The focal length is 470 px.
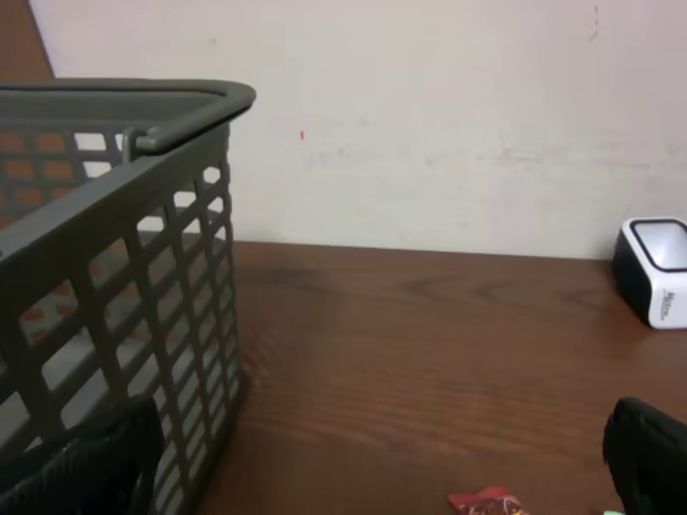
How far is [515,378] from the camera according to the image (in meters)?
0.452

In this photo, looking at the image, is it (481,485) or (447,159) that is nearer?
(481,485)

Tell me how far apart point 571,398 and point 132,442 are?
0.432m

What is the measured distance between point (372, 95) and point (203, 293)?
1.278ft

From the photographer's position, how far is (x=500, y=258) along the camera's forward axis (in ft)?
2.162

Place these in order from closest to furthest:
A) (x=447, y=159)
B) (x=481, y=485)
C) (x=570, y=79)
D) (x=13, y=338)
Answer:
(x=13, y=338), (x=481, y=485), (x=570, y=79), (x=447, y=159)

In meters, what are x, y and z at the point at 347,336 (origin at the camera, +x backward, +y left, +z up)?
(-0.531, -0.005, -0.090)

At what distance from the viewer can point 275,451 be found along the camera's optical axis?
0.402 m

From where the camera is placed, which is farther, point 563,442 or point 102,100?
point 563,442

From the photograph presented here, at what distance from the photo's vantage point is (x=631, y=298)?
0.531 meters

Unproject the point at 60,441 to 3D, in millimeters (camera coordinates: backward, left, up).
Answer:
(-76, 44, -29)

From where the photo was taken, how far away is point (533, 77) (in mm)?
551

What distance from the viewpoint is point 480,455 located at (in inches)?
15.00

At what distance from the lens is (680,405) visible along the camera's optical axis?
0.404 metres

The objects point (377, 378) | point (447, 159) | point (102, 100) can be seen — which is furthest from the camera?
point (447, 159)

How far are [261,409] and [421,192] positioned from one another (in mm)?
369

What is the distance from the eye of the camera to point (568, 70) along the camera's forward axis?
0.537 meters

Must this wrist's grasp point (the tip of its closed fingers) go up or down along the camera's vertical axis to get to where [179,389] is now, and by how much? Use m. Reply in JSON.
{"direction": "down", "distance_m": 0.048}

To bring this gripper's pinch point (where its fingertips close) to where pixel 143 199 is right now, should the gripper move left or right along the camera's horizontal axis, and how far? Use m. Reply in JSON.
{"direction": "left", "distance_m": 0.095}

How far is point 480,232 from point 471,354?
0.232m

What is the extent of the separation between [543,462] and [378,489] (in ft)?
0.451

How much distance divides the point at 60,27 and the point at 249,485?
65.4 centimetres

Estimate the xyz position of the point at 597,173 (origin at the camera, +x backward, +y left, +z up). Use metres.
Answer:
(-0.586, -0.335, 0.111)

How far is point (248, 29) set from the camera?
60.5cm

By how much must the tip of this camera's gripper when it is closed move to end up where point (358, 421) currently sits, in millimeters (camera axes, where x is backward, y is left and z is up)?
(-329, -8, -116)

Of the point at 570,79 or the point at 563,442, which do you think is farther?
the point at 570,79

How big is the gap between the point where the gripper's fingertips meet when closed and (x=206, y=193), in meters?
0.227
